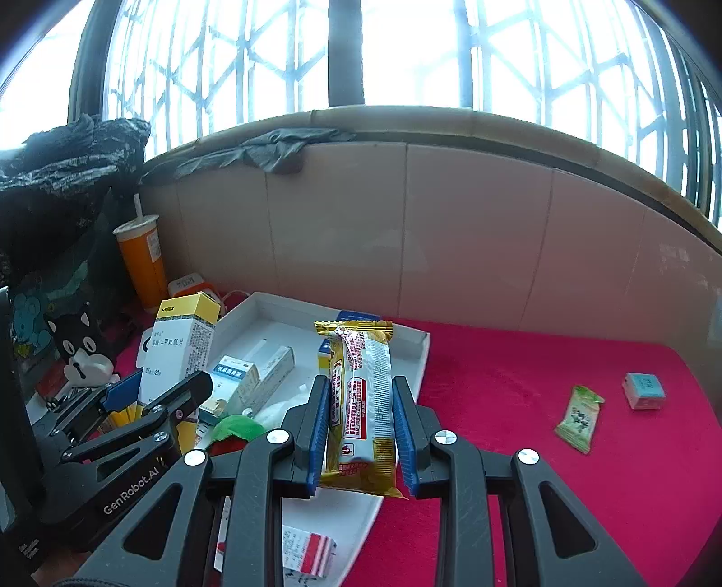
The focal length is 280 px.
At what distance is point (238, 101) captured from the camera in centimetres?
47.4

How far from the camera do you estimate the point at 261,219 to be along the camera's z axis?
390 millimetres

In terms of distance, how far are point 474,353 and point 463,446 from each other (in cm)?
30.1

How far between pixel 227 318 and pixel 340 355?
27.7cm

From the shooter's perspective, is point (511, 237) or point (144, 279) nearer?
point (511, 237)

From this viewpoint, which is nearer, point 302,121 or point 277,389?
point 277,389

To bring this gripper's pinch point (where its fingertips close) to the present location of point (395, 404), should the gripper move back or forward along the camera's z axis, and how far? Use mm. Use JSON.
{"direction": "back", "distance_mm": 24}

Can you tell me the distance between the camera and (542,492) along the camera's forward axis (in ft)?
0.168

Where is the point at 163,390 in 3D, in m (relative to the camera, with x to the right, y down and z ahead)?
(-0.121, 0.049, 0.138)

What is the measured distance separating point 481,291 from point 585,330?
0.715 ft

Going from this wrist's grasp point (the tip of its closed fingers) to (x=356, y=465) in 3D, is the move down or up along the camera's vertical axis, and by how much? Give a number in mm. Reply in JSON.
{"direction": "down", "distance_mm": 21}

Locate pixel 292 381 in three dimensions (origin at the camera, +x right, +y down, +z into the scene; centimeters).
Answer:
(-7.3, 7.9, 30.4)

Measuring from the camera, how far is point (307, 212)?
370 mm

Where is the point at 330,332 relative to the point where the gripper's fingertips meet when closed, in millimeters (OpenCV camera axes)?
(-14, -27, 0)

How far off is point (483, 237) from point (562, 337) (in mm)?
223

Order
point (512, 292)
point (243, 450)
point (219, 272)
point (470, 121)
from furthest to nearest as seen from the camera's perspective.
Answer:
point (219, 272), point (512, 292), point (470, 121), point (243, 450)

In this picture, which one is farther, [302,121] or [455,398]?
[302,121]

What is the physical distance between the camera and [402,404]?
100 mm

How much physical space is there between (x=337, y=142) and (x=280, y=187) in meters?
0.104

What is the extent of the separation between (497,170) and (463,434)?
1.017 feet

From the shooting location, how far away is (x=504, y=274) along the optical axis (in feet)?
1.150

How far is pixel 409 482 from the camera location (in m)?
0.071

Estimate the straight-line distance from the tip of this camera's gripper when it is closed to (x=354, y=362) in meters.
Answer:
0.022

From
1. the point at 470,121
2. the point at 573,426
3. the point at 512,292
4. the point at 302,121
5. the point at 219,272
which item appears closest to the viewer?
the point at 573,426

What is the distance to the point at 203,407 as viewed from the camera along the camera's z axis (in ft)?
0.662

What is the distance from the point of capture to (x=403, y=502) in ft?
0.624

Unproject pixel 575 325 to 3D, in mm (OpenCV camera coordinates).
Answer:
(360, 23, 355)
